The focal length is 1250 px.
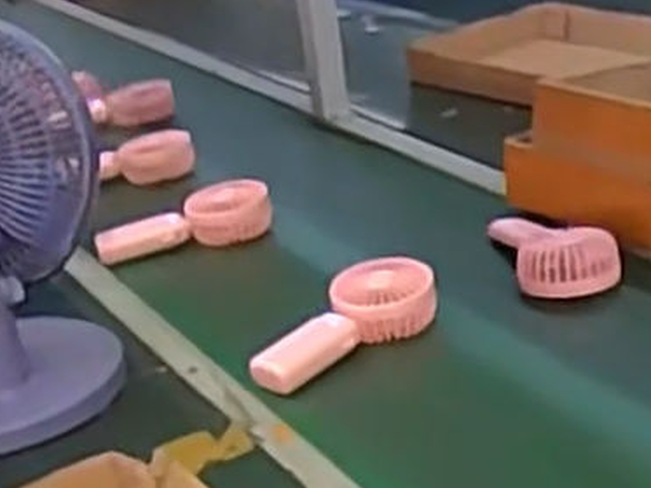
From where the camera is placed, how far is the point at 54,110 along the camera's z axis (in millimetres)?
986

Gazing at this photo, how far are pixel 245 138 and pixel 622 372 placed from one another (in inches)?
30.27

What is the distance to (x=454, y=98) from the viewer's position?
1.648 metres

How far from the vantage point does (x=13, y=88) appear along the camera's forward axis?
97.6cm

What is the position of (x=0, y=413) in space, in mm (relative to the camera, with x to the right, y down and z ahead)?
(-256, 134, 986)

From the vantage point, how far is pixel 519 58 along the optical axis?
1.692 meters

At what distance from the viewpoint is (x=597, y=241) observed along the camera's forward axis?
1.078 m

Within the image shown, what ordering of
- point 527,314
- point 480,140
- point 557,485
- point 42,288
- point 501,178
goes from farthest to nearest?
1. point 480,140
2. point 501,178
3. point 42,288
4. point 527,314
5. point 557,485

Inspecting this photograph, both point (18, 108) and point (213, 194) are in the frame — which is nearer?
point (18, 108)

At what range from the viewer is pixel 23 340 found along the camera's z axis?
98.5 centimetres

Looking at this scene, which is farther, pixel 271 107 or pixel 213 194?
pixel 271 107

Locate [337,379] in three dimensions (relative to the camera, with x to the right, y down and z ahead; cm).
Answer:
(1.0, 10.9, 100.1)

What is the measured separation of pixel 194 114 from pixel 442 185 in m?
0.536

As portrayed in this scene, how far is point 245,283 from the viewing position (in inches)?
48.33

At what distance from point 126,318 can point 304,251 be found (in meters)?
0.221

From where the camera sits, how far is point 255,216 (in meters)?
1.302

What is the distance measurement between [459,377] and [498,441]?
0.316 feet

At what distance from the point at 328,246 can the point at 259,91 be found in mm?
473

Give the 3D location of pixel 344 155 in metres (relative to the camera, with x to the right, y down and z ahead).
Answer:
(0.022, -0.101, 1.451)

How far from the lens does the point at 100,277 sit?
1.232 metres

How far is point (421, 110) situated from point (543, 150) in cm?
49.9

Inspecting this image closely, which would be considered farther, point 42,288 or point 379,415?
point 42,288

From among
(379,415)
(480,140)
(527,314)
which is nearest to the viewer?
(379,415)
